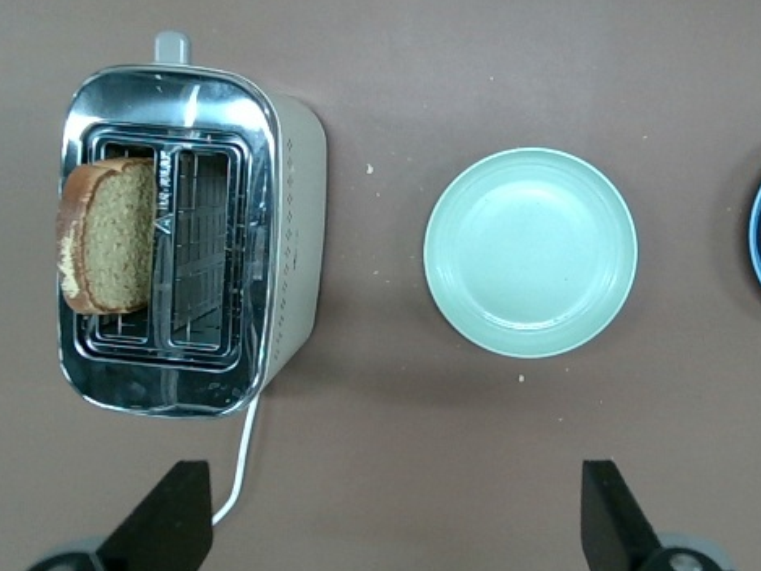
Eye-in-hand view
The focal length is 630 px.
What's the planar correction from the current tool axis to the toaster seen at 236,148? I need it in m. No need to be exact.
left by 0.13 meters, then up by 0.10 meters
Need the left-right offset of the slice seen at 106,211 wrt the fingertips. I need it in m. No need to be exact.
left by 0.21 meters
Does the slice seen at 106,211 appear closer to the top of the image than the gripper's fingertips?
yes
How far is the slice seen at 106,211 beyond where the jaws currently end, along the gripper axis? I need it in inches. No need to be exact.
10 inches
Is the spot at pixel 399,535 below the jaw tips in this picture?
yes
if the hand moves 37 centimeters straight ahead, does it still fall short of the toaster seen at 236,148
no
